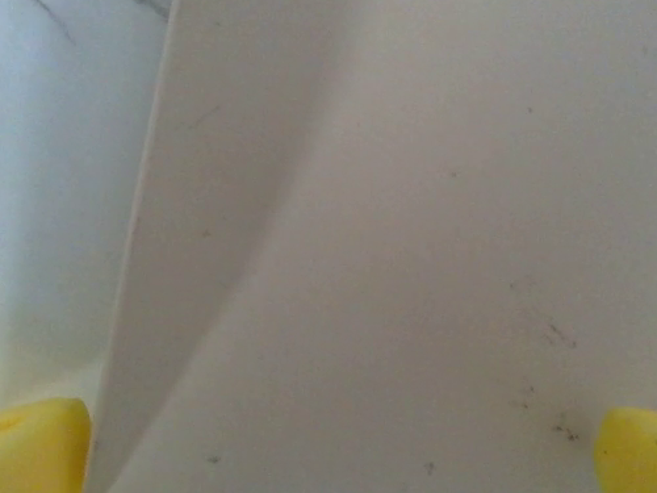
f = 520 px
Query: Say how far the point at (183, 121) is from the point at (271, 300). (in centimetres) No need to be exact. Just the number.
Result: 4
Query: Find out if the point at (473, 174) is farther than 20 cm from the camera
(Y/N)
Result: N
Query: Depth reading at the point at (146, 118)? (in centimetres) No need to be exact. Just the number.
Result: 9
